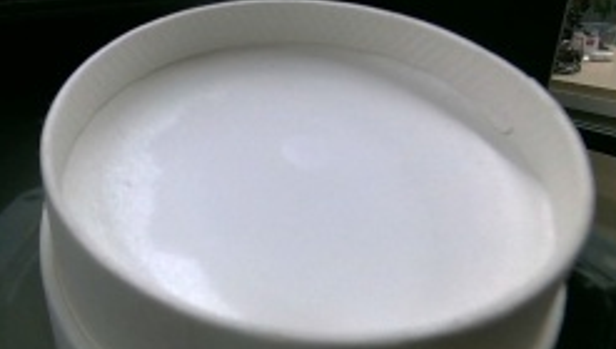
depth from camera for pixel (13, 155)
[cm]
90.3 centimetres
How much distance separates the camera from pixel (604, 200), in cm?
153.0 centimetres
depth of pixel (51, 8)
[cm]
87.2 centimetres
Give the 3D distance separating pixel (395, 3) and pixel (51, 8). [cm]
76.2 centimetres
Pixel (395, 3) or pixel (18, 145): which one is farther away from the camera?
pixel (395, 3)
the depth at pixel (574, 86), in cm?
149.4 centimetres
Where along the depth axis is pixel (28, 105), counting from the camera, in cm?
89.5 centimetres
